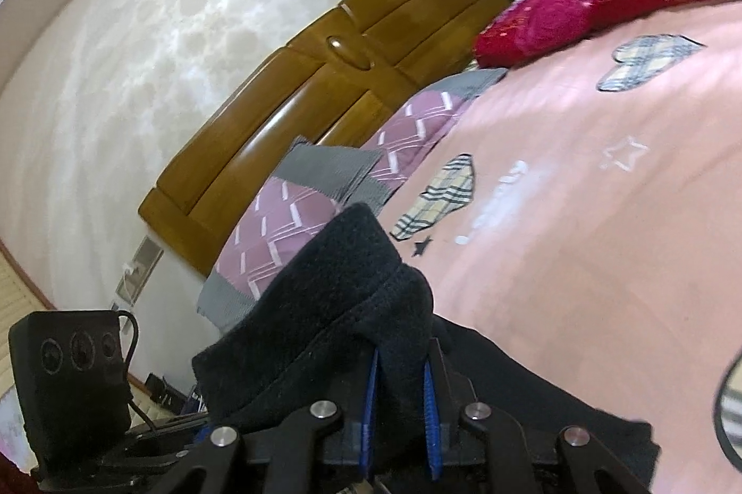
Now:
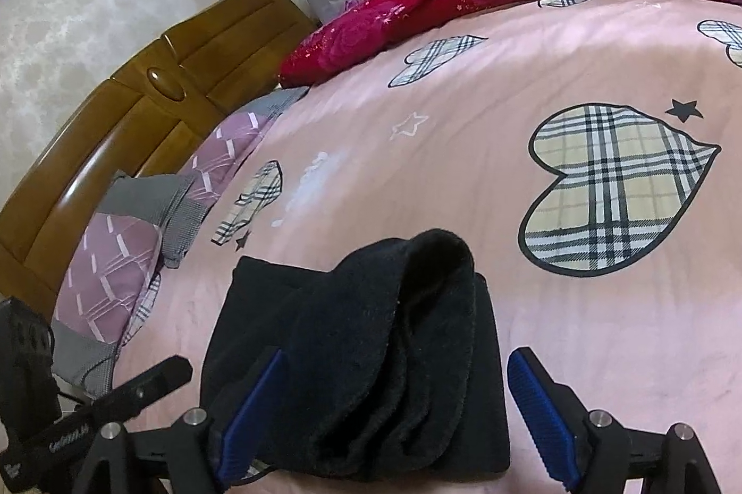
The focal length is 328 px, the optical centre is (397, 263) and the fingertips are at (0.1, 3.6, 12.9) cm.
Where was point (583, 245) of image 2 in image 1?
out of view
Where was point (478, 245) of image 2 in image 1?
[676, 384]
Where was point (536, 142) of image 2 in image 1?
out of view
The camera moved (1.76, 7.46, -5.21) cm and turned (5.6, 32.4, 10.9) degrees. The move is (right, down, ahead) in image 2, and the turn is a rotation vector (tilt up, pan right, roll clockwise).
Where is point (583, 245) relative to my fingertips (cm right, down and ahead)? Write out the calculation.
Match in image 1: out of view, so can't triangulate
Estimated depth ≈ 19.6 cm
Right of the camera ≈ 12.6 cm
Down from the camera ≈ -1.2 cm
From the fingertips = (right, down, depth) - fingertips = (12.6, -1.2, 19.6) - (0.1, 3.6, 12.9) = (12.5, -4.8, 6.7) cm
Would closing now pinch that exact spot? no
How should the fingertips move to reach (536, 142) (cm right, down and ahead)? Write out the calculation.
Match in image 1: out of view, so can't triangulate
Estimated depth ≈ 27.6 cm
Right of the camera ≈ 13.2 cm
Down from the camera ≈ -11.4 cm
From the fingertips = (right, down, depth) - fingertips = (13.2, -11.4, 27.6) - (0.1, 3.6, 12.9) = (13.1, -15.0, 14.7) cm
Would closing now pinch that exact spot? no
